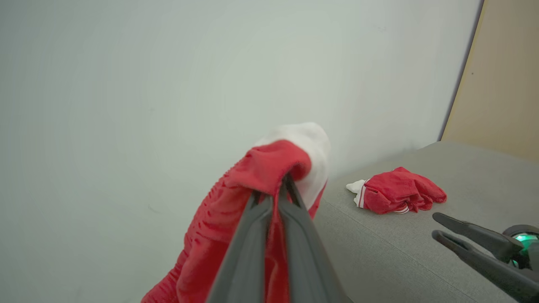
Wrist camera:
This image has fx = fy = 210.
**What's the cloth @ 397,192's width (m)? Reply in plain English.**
That'd be about 0.114 m.

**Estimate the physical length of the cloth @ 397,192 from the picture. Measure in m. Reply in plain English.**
Roughly 0.213 m.

